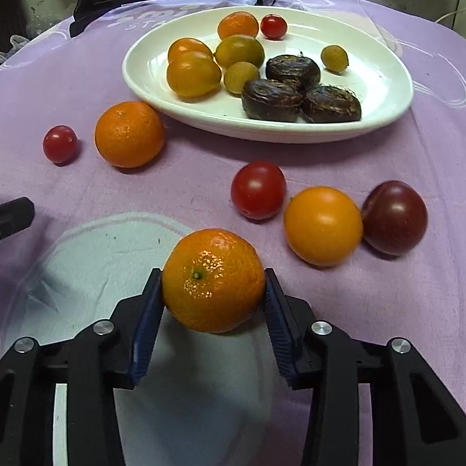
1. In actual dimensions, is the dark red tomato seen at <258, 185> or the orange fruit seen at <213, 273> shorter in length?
the dark red tomato
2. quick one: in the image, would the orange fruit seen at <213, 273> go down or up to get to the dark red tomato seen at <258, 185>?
up
